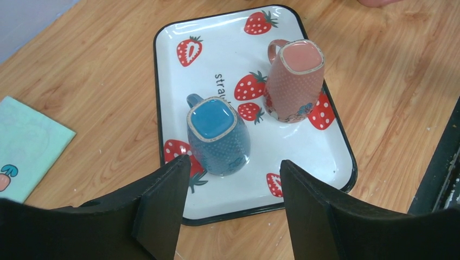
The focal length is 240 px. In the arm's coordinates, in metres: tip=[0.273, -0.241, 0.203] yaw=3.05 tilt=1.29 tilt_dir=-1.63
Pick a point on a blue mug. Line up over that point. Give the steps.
Blue mug: at (217, 132)
Where the gripper would land: (246, 201)
Offset right in the picture ≈ -0.025 m
Offset up in the picture ≈ 0.056 m
Picture right, in the arm's axes = (cos(yaw), sin(yaw)) = (cos(3.05), sin(3.05)) = (-0.996, 0.091)
Picture up, in the arm's axes = (-sin(yaw), cos(yaw)) = (-0.091, -0.996)
Move = offset right * picture right + offset up * picture up = -0.025 * (-0.996, 0.091) + 0.056 * (-0.091, -0.996) = (0.020, -0.058) m
Goal = tip + move = (0.273, -0.241) + (0.020, -0.058) = (0.293, -0.299) m
Length of the move = sqrt(0.020^2 + (-0.058)^2) = 0.061 m
Lined up to begin with (within 0.02 m)? 0.061 >= 0.02, so no
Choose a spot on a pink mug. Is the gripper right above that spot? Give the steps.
Pink mug: at (296, 74)
Where the gripper would land: (246, 201)
Offset right in the picture ≈ 0.062 m
Offset up in the picture ≈ 0.129 m
Picture right, in the arm's axes = (cos(yaw), sin(yaw)) = (cos(3.05), sin(3.05)) = (-0.996, 0.091)
Picture up, in the arm's axes = (-sin(yaw), cos(yaw)) = (-0.091, -0.996)
Move = offset right * picture right + offset up * picture up = 0.062 * (-0.996, 0.091) + 0.129 * (-0.091, -0.996) = (-0.073, -0.123) m
Goal = tip + move = (0.273, -0.241) + (-0.073, -0.123) = (0.200, -0.364) m
Length of the move = sqrt((-0.073)^2 + (-0.123)^2) = 0.143 m
Lined up (within 0.02 m)? 0.143 >= 0.02, so no
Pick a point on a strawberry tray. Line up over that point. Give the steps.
Strawberry tray: at (210, 49)
Where the gripper would land: (246, 201)
Offset right in the picture ≈ -0.064 m
Offset up in the picture ≈ 0.263 m
Picture right, in the arm's axes = (cos(yaw), sin(yaw)) = (cos(3.05), sin(3.05)) = (-0.996, 0.091)
Picture up, in the arm's axes = (-sin(yaw), cos(yaw)) = (-0.091, -0.996)
Move = offset right * picture right + offset up * picture up = -0.064 * (-0.996, 0.091) + 0.263 * (-0.091, -0.996) = (0.040, -0.268) m
Goal = tip + move = (0.273, -0.241) + (0.040, -0.268) = (0.313, -0.509) m
Length of the move = sqrt(0.040^2 + (-0.268)^2) = 0.271 m
Lined up to begin with (within 0.02 m)? 0.271 >= 0.02, so no
